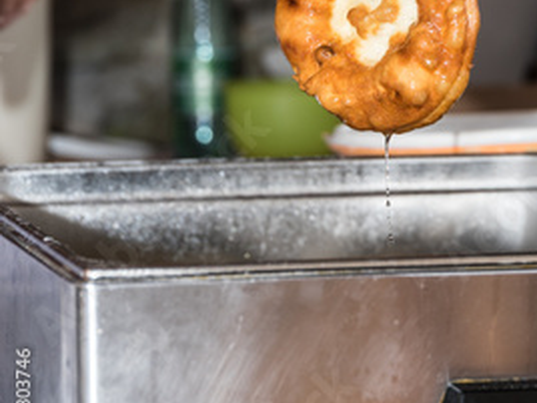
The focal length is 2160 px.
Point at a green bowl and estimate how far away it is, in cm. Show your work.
Pixel: (275, 119)
Edges: (225, 103), (331, 131)
Size in pixels = √((331 - 225)² + (131 - 103)²) = 110 px
Actual size ≈ 9.9 cm
Distance = focal length · actual size / size in pixels = 2160 · 9.9 / 110 = 194.4 cm
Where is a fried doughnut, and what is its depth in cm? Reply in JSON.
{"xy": [381, 21], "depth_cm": 118.3}
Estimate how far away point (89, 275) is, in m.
0.979
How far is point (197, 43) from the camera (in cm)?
222.9
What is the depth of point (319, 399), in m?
1.005
